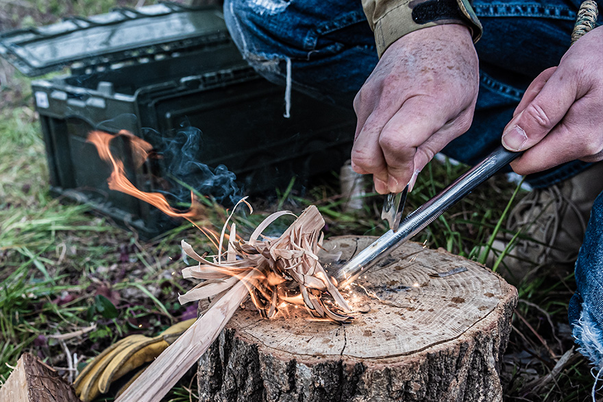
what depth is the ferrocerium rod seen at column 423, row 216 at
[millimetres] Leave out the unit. 387
